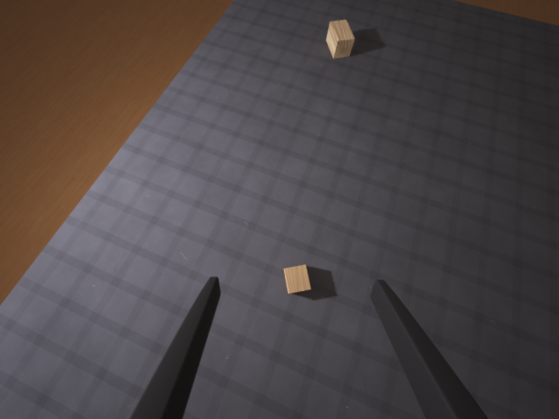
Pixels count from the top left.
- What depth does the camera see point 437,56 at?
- about 34.7 centimetres
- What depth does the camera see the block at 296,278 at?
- about 21.5 centimetres
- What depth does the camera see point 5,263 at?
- about 82.8 centimetres
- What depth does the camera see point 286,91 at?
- about 31.8 centimetres
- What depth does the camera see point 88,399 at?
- about 19.4 centimetres
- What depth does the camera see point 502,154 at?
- about 28.6 centimetres
